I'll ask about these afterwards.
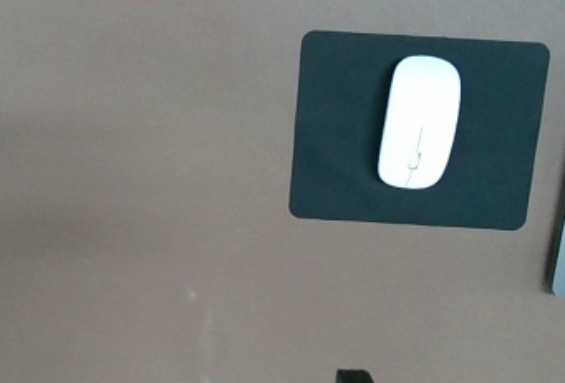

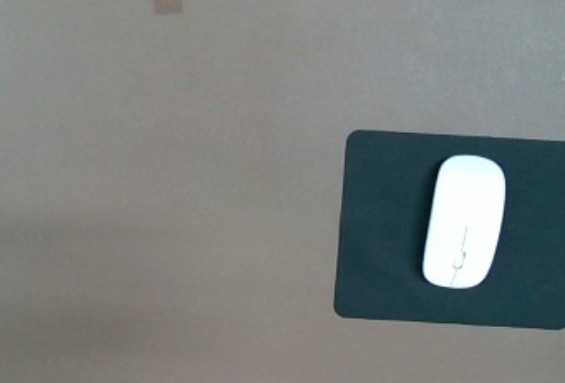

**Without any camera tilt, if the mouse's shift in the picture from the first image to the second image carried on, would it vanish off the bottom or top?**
Bottom.

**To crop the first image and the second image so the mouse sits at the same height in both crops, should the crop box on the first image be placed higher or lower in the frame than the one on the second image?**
Higher.

